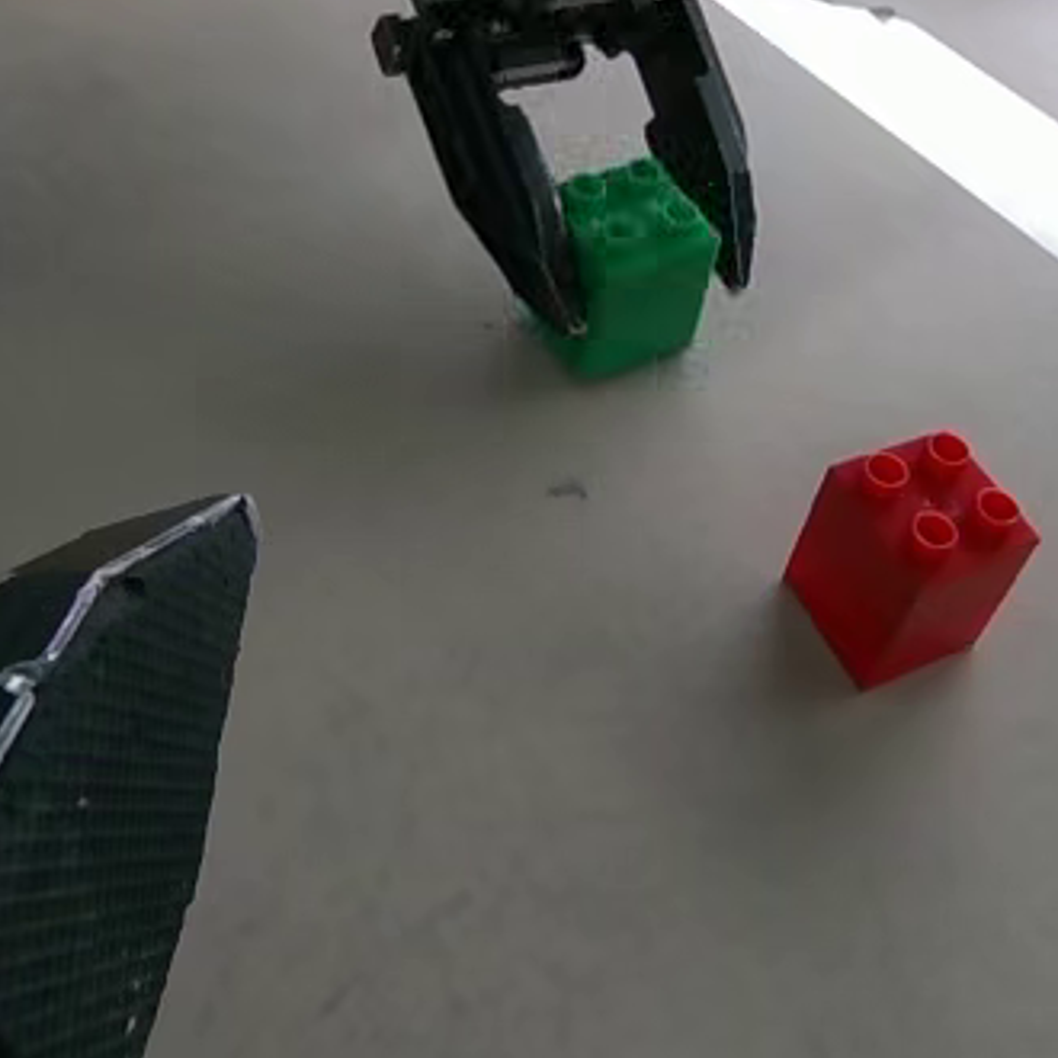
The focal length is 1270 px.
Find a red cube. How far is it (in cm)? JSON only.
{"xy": [908, 553], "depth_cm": 23.3}
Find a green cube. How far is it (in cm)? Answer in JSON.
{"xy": [646, 245], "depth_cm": 28.4}
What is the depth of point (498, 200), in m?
0.283
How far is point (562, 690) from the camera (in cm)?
24.2
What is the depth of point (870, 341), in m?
0.324
